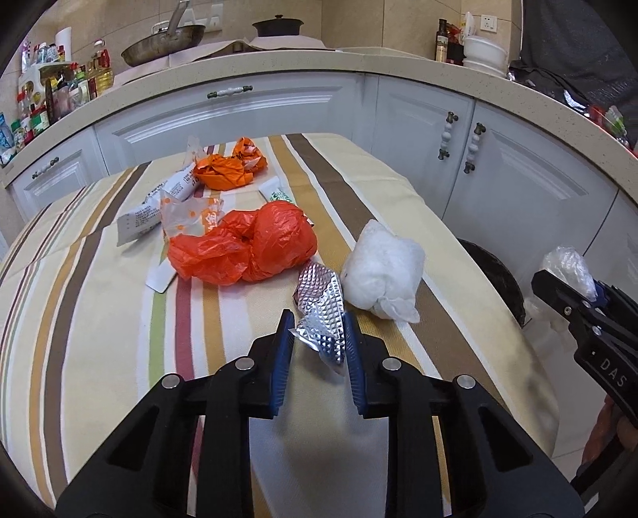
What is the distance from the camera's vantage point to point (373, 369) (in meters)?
0.077

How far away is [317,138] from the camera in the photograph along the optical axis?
0.386 metres

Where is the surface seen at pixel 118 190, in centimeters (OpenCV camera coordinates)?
(-31.6, -10.6, 27.9)

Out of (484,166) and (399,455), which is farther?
(484,166)

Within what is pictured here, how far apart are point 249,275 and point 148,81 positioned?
1.985 feet

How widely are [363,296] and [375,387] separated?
2.37 inches

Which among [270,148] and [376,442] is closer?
[376,442]

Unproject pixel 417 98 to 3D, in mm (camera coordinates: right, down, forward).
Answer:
(244, -400, 491)

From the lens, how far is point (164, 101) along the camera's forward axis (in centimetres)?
42.8

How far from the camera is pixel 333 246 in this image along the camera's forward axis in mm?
187

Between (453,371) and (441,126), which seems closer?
(453,371)

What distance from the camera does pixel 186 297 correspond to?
0.489 feet

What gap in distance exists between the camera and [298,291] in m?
0.139

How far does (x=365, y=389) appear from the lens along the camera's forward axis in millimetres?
69

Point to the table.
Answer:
(99,339)

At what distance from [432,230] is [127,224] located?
26.9 centimetres

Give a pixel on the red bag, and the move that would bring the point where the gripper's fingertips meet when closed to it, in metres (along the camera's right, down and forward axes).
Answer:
[247, 247], offset (-0.043, -0.041, 0.012)

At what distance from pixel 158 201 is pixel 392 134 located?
0.642m

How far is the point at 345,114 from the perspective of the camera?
2.255 ft
